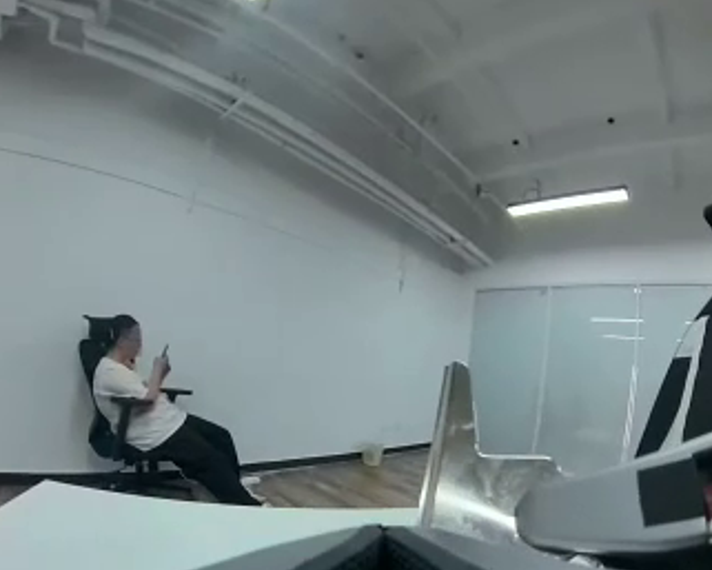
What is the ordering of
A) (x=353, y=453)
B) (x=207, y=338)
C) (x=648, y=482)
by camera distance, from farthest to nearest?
1. (x=353, y=453)
2. (x=207, y=338)
3. (x=648, y=482)

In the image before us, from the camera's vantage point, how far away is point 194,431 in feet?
6.033

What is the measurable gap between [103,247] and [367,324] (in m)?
2.550

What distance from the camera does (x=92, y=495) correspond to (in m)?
0.418

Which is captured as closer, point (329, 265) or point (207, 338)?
point (207, 338)

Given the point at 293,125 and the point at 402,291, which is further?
the point at 402,291

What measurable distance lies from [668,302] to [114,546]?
4.705 m

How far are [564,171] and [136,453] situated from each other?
195.64 inches

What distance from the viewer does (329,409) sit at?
10.492ft

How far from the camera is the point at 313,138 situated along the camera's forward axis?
2690mm

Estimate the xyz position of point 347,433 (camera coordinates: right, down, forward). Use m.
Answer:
(-0.112, 1.578, 3.329)

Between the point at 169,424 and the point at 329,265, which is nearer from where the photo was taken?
the point at 169,424

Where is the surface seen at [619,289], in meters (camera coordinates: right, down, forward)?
(3.151, -0.098, 3.409)

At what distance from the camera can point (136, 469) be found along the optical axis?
1.791 metres

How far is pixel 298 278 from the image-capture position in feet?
10.251

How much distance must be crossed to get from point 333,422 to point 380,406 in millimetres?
697

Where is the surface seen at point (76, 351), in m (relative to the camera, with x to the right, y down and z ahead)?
(-1.826, 0.333, 1.828)

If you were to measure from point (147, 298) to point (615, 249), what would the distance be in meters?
4.874

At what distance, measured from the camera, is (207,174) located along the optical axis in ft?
8.591

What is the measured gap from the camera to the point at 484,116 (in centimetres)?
340.9

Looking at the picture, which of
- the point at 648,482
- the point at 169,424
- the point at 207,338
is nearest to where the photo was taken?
the point at 648,482

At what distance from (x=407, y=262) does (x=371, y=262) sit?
2.095ft

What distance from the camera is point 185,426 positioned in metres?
1.779
